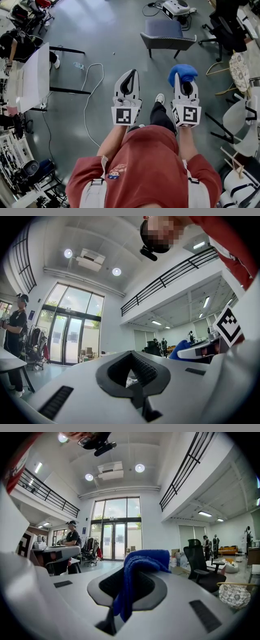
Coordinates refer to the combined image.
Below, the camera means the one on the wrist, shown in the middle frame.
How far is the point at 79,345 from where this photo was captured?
246.0 cm

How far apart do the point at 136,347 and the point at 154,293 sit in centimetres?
386.8

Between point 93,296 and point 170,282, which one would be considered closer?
point 170,282

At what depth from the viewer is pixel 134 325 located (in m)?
4.966

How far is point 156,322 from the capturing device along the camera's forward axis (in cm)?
397.4

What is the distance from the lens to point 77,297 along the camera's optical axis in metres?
3.066

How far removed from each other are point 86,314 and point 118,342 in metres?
2.519

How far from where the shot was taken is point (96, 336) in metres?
3.173

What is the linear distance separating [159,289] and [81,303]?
14.455 ft

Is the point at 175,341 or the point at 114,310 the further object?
the point at 175,341

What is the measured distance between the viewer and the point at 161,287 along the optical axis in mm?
2372

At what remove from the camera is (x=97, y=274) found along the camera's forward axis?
3630 millimetres

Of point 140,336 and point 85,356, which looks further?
point 140,336

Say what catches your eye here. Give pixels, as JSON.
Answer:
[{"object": "blue cloth", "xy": [182, 347]}]

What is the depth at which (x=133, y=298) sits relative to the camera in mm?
3627

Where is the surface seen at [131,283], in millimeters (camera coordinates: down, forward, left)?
(-2674, 4057, -130)

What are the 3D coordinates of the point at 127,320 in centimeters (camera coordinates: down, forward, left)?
(0.4, 349.1, 15.3)

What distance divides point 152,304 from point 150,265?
112.74 inches
